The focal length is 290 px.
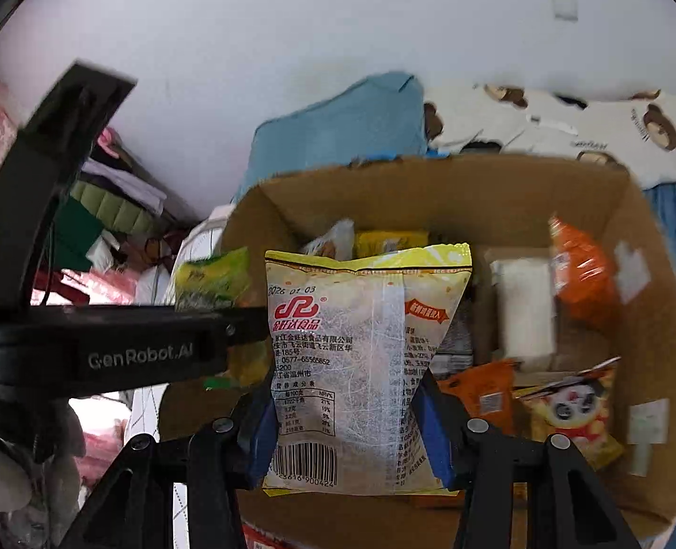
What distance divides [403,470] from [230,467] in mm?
62

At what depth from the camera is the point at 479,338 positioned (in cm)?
21.0

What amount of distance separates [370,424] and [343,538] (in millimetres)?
93

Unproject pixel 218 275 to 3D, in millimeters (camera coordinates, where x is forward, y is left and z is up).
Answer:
(152, 66, 0)

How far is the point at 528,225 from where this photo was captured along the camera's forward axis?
21.8 centimetres

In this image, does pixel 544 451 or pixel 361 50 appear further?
pixel 361 50

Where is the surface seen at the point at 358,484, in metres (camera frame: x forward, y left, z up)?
(0.088, -0.007, -0.078)

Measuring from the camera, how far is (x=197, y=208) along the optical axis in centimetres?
182.6

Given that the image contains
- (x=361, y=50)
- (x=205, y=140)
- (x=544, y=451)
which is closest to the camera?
(x=544, y=451)

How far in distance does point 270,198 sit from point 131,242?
5.888 ft

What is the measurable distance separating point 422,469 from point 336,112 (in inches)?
41.07

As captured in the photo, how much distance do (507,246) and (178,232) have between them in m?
2.189

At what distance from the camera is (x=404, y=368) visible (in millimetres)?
95

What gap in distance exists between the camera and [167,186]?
63.52 inches

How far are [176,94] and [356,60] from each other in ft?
2.617

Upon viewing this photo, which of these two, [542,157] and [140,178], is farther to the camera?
[140,178]

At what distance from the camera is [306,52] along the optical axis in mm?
778

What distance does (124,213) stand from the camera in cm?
127.5

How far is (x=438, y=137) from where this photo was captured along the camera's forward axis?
74.5cm

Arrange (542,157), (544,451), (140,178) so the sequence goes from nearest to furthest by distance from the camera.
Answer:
(544,451)
(542,157)
(140,178)

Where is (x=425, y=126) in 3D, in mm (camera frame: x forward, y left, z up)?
(773, -257, 450)

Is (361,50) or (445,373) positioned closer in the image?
(445,373)

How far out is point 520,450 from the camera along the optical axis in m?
0.058
